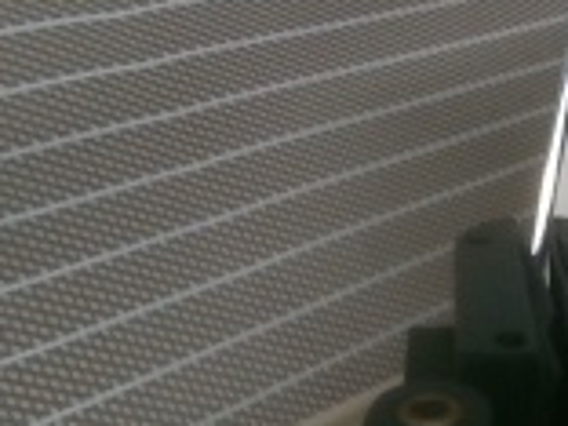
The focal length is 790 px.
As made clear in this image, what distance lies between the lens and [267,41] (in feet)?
0.64

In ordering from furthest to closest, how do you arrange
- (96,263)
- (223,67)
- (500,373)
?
1. (223,67)
2. (96,263)
3. (500,373)

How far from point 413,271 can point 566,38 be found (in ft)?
0.31

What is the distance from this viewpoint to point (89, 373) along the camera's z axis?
160mm

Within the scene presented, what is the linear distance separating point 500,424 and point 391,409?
12 mm

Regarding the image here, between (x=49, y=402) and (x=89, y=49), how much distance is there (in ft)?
0.24

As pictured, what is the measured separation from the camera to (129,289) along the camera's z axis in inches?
6.60

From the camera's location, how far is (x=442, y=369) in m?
0.08

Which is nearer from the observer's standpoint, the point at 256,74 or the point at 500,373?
the point at 500,373

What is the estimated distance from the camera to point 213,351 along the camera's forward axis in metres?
0.17

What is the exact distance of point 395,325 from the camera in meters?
0.18

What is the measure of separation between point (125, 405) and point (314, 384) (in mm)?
38

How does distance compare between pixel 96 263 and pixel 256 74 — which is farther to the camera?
pixel 256 74

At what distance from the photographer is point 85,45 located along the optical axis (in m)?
0.18

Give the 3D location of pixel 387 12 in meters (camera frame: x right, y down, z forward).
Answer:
(0.028, -0.053, 0.211)

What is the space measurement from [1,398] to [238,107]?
0.08 m

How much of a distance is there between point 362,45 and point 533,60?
5.5 cm

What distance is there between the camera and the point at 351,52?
203 millimetres

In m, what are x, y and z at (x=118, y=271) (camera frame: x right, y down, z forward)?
(-0.032, 0.012, 0.168)

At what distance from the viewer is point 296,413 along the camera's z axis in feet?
0.55

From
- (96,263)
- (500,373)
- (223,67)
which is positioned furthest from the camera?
(223,67)

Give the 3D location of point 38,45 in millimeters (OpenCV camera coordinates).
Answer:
(-49, -34, 178)
